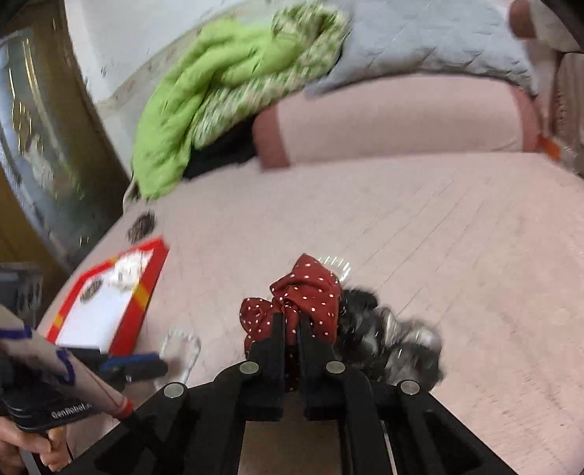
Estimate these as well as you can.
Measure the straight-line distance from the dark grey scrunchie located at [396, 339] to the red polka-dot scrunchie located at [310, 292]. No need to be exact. 66 mm
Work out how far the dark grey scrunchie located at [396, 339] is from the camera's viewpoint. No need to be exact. 134 mm
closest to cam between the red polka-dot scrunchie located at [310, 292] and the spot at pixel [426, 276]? the red polka-dot scrunchie located at [310, 292]
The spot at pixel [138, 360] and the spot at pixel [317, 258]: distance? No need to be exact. 219 mm
